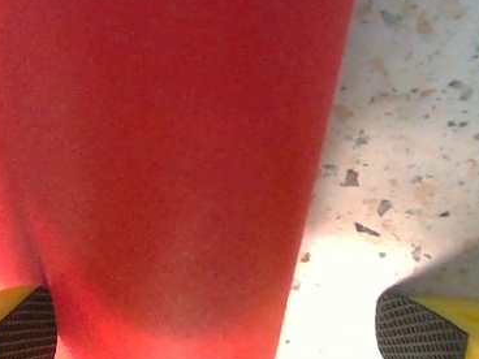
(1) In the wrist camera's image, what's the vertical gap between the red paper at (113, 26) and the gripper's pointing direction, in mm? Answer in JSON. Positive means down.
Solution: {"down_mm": -53}
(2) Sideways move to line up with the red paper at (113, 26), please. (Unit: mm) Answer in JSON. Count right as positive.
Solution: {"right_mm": -16}
